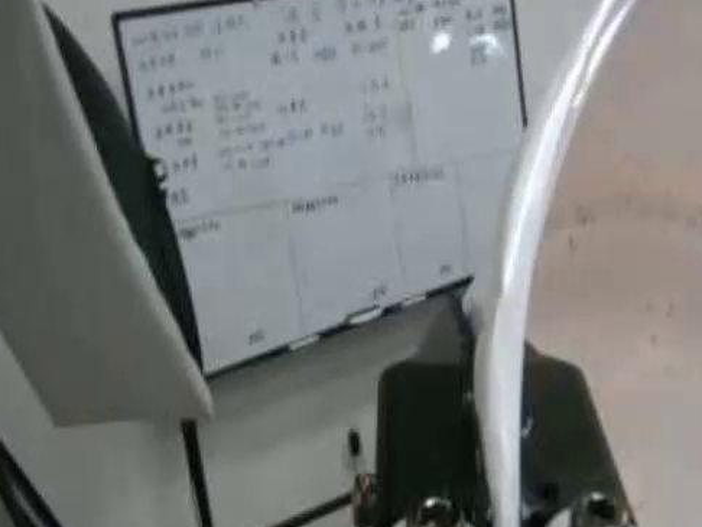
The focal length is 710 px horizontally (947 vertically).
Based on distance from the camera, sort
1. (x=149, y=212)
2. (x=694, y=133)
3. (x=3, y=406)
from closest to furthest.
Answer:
(x=694, y=133), (x=149, y=212), (x=3, y=406)

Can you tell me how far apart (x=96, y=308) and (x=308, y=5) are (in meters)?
1.542

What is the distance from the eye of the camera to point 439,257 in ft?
9.642

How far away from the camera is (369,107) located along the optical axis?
2.828 m

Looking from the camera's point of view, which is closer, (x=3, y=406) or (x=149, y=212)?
(x=149, y=212)

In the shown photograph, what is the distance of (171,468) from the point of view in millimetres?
2648

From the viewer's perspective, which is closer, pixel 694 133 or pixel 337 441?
pixel 694 133

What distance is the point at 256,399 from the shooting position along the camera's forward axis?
277.1 cm

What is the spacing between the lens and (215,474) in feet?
8.869

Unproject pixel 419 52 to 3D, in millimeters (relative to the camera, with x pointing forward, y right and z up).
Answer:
(2919, 287, 641)

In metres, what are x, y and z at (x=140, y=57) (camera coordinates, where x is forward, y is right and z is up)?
(2.487, -0.704, 0.519)

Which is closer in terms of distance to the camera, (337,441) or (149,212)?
(149,212)

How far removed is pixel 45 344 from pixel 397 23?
1.778m

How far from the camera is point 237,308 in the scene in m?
2.591

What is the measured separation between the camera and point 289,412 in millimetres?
2828

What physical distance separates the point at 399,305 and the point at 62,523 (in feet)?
4.547

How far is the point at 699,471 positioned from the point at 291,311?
2484 millimetres

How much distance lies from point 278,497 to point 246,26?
1.362 metres

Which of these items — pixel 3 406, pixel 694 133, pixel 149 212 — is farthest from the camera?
pixel 3 406

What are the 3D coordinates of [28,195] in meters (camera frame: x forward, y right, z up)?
(1.387, -0.607, 0.093)

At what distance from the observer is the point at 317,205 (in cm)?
273.1

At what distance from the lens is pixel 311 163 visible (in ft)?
8.933

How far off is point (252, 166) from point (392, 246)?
607 mm
